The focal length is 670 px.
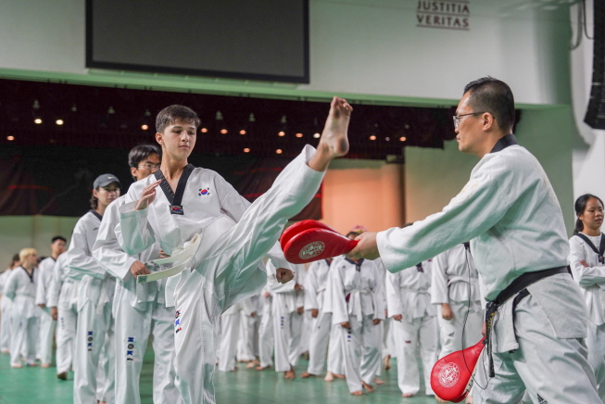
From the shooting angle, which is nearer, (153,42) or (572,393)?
(572,393)

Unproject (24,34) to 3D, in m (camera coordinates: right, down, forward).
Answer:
(-3.01, -1.81, 7.33)

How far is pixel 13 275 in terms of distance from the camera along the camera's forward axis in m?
11.1

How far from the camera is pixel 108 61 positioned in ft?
24.4

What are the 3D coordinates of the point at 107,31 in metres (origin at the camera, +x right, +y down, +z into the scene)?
(-2.14, -1.86, 7.40)

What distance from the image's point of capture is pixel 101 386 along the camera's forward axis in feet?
20.7

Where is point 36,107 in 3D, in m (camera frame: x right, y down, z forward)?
(-3.75, -1.34, 9.54)

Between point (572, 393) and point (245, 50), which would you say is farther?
point (245, 50)

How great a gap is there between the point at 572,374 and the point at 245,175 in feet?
36.0

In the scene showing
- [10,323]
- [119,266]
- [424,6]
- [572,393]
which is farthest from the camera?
[10,323]

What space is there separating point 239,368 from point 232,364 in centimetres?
61

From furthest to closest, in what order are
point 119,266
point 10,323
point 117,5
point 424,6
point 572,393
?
point 10,323, point 424,6, point 117,5, point 119,266, point 572,393

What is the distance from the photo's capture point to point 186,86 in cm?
812

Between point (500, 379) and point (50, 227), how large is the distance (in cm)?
1412

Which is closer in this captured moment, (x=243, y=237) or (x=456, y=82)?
(x=243, y=237)

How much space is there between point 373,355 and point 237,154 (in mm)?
6588

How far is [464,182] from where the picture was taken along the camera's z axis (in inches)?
496

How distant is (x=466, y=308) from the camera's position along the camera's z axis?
6279 mm

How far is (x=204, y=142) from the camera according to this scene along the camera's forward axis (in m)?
11.6

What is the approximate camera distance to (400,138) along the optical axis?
38.2 ft

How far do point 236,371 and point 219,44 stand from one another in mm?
4360

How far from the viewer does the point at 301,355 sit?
11947mm

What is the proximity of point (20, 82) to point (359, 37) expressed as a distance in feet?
15.7
